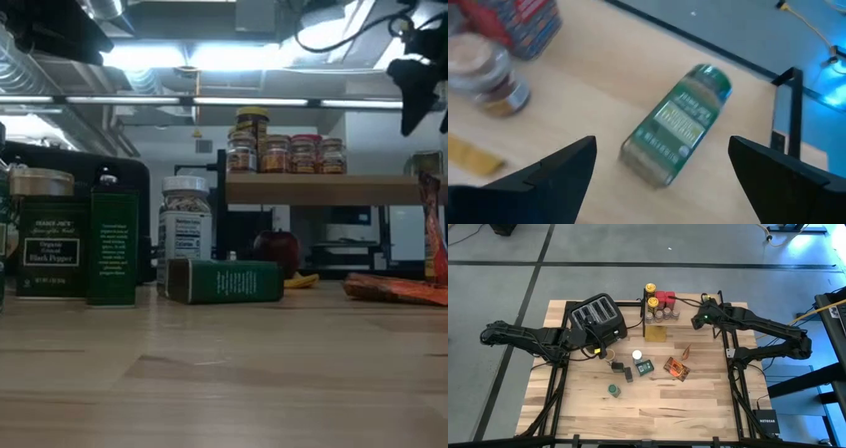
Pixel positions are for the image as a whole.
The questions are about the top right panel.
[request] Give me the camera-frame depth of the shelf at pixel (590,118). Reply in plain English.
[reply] Its depth is about 18.0 centimeters.
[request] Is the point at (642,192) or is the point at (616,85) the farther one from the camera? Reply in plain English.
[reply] the point at (616,85)
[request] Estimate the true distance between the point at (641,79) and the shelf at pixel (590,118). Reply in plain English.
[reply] ~6.5 centimeters
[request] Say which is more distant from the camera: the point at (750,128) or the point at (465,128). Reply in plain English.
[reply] The point at (750,128).
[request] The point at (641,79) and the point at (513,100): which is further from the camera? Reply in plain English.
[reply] The point at (641,79) is further away.
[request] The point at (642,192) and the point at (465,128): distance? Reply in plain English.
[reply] My estimate is 14.8 centimeters.
